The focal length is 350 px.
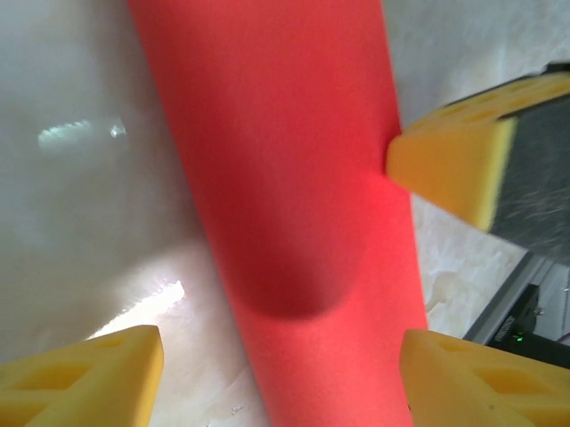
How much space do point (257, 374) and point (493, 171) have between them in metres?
0.106

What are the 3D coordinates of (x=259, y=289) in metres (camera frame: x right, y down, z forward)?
(-0.006, 0.023, 0.109)

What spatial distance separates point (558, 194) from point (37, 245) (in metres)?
0.137

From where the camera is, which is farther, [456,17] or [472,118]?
[456,17]

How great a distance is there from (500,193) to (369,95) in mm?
46

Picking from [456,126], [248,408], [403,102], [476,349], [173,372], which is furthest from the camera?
[403,102]

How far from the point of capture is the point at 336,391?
125 millimetres

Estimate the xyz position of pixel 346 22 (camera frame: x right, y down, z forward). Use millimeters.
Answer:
(18, -53, 96)

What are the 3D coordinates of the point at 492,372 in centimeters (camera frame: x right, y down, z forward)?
(4.3, 3.1, 7.0)

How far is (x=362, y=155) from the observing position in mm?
107

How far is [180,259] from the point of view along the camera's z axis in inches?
4.49

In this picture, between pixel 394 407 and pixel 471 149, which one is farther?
pixel 394 407

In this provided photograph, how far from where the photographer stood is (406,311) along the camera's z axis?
133mm

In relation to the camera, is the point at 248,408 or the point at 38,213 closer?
the point at 38,213

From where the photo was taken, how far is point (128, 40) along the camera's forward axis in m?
0.093

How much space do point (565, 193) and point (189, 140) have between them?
0.103 m

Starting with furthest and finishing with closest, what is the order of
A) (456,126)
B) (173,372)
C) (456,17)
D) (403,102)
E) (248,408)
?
(456,17) → (403,102) → (248,408) → (173,372) → (456,126)

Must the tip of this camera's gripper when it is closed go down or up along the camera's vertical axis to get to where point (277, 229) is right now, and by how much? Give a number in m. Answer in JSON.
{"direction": "up", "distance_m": 0.030}

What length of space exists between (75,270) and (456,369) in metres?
0.095

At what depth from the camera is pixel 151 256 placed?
0.108 metres

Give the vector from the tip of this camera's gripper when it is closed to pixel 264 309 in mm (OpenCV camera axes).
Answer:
(-5, -5, 18)

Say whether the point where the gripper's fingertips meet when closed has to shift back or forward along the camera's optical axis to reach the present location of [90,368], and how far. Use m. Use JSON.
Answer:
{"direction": "back", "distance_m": 0.025}

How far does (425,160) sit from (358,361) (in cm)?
7.2

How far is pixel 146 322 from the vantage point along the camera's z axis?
110 mm

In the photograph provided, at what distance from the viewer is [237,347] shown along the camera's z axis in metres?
0.137

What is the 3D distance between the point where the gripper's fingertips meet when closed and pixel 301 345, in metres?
0.024

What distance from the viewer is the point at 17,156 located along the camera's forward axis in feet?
0.268
